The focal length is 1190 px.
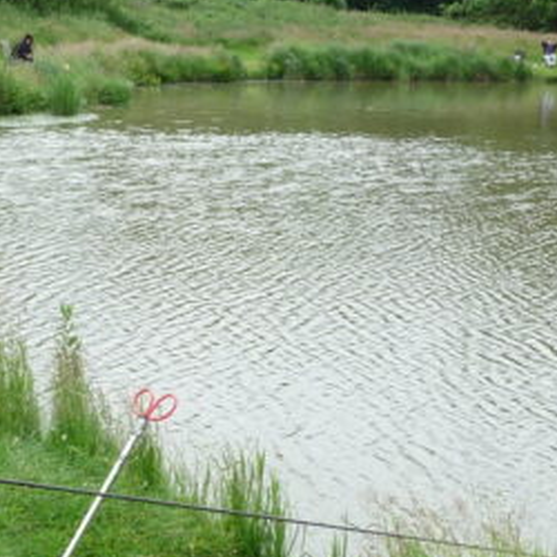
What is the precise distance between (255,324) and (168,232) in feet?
13.6

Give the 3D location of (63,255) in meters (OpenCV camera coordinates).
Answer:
(-2.43, -0.26, 13.32)

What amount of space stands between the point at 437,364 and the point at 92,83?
70.5 feet

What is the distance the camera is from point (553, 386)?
9651mm

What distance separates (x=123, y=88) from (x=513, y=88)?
1623 centimetres

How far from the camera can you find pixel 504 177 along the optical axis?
20660mm

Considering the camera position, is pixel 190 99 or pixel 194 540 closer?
pixel 194 540

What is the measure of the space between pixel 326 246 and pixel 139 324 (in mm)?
4380

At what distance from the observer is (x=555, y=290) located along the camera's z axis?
1280cm

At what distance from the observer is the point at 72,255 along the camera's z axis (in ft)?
43.8

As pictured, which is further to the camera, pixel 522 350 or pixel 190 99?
pixel 190 99

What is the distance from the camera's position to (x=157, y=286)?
39.9 ft

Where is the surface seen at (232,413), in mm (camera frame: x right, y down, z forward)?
(-338, 993, 8736)

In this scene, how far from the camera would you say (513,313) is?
11.8 metres

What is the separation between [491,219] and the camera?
16.7m

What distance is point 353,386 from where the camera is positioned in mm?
9408

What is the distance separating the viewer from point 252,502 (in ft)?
21.7

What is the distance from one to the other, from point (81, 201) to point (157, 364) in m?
7.44

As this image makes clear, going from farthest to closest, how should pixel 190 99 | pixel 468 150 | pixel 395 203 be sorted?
pixel 190 99
pixel 468 150
pixel 395 203

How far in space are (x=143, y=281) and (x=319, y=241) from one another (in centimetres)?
322

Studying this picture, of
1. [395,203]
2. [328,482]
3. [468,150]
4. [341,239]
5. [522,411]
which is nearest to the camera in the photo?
[328,482]

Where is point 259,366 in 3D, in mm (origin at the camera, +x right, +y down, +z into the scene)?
(-159, 727, 9805)

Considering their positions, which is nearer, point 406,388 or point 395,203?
point 406,388
